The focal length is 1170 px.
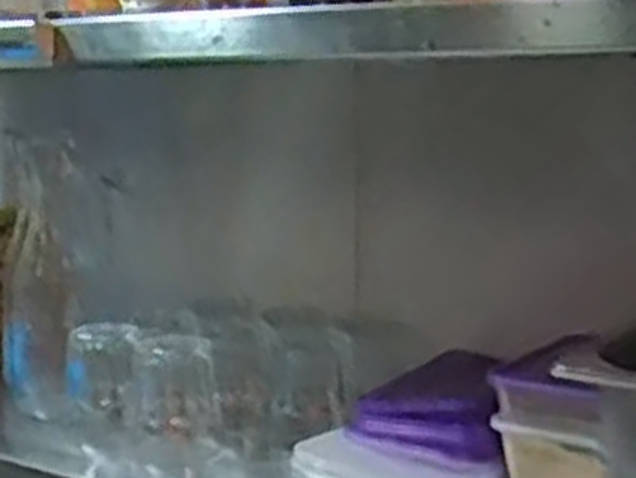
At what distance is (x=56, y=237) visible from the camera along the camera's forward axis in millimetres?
1146

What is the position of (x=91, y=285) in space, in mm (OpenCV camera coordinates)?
(-229, 47, 1171)

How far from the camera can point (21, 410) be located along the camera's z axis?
112.1 centimetres

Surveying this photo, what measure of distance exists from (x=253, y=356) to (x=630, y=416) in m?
0.458

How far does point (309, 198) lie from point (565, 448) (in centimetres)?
41.0

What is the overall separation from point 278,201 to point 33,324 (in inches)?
10.75

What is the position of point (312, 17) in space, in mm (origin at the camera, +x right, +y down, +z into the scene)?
(-4, -147, 778)

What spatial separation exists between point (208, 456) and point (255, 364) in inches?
3.91

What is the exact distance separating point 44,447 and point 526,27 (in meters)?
0.639

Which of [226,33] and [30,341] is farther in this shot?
[30,341]

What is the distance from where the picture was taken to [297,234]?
3.905ft

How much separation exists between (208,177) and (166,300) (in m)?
0.138

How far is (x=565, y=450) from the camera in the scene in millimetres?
844

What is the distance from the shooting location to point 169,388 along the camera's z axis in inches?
39.31

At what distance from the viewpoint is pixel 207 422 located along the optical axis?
1001 millimetres

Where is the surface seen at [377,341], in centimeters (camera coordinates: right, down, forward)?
(5.8, 10.1, 114.8)

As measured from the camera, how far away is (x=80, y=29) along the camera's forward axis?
2.897ft

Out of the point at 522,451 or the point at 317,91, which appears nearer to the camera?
the point at 522,451

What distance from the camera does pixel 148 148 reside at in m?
1.252

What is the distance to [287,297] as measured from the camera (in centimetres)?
124.3
